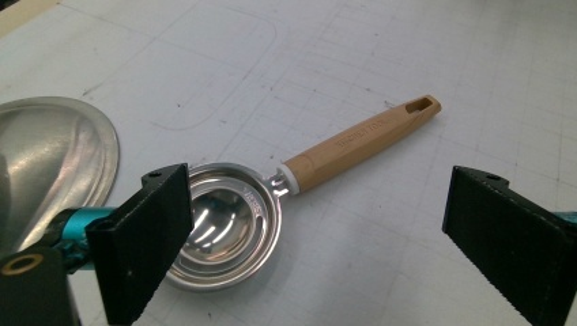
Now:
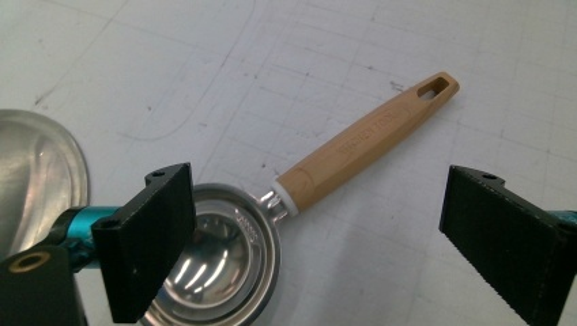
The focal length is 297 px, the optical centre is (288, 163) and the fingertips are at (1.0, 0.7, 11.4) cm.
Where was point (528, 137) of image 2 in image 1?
[499, 152]
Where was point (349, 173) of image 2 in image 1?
[344, 163]
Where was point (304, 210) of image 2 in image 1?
[304, 193]
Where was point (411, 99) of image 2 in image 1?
[400, 112]
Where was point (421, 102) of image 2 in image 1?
[408, 115]
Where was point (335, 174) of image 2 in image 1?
[333, 162]
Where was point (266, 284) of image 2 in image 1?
[263, 249]
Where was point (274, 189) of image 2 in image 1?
[279, 169]
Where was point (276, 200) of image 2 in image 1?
[281, 180]
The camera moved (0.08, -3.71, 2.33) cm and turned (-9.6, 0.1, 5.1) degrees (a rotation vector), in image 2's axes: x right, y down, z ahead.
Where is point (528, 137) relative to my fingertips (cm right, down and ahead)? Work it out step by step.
Same point in image 1: (499, 152)
Lens distortion: small
Without the rotation = (499, 152) rotated by (9.6, -0.1, -5.1) degrees = (500, 82)
Shift in y = 82 − 137 = -55 px
Pixels from centre = 82 − 163 = -81 px
Depth = (focal length × move down − pixels from centre × move ahead) ÷ shift = (297 × (-3.71) − (-81) × 2.33) ÷ (-55) = (-1101.87 − (-188.73)) ÷ (-55) = -913.14 ÷ (-55) = 16.6 cm
Right of the camera ≈ 13.6 cm
Down from the camera ≈ -1.4 cm
From the fingertips = (right, down, depth) − fingertips = (13.6, -1.4, 16.6) − (1.0, 0.7, 11.4) = (12.6, -2.1, 5.2) cm
Between the fingers? no
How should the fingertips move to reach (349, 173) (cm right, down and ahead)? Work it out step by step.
Same point in image 1: (344, 163)
Lens distortion: small
Without the rotation = (344, 163) rotated by (9.6, -0.1, -5.1) degrees = (342, 108)
Shift in y = 108 − 173 = -65 px
Pixels from centre = 108 − 163 = -55 px
Depth = (focal length × move down − pixels from centre × move ahead) ÷ shift = (297 × (-3.71) − (-55) × 2.33) ÷ (-65) = (-1101.87 − (-128.15)) ÷ (-65) = -973.72 ÷ (-65) = 15.0 cm
Right of the camera = (x − centre x) × depth ÷ focal length = (349 − 288) × 15.0 ÷ 297 = 3.1 cm
Down from the camera = (y − centre y) × depth ÷ focal length = (173 − 163) × 15.0 ÷ 297 = 0.5 cm
From the fingertips = (right, down, depth) − fingertips = (3.1, 0.5, 15.0) − (1.0, 0.7, 11.4) = (2.1, -0.2, 3.6) cm
Between the fingers? no
